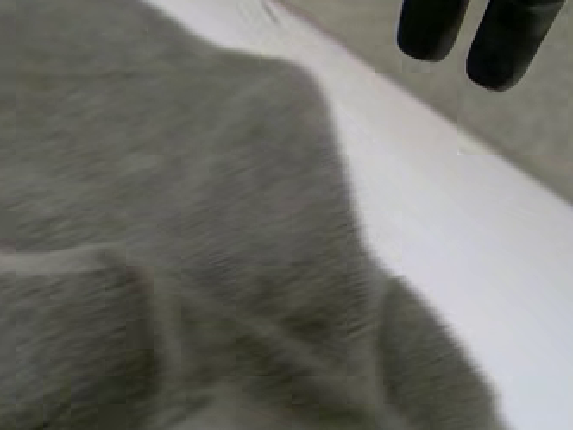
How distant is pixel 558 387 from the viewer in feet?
1.29

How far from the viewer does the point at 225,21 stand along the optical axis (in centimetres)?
64.2

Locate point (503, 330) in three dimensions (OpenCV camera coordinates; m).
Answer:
(0.129, 0.069, 0.416)

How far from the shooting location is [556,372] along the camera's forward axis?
405 mm

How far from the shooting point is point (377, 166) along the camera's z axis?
518mm

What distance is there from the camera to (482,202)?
547 mm

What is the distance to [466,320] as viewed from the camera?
40.9cm

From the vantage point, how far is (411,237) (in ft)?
1.50

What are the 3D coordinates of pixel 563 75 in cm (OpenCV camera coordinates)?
(24.3, -12.3, 62.2)

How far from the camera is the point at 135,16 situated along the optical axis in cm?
55.8

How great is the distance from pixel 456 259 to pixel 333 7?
383 mm

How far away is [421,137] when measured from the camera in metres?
0.61

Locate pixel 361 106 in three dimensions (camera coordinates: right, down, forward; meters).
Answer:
(0.065, -0.095, 0.608)
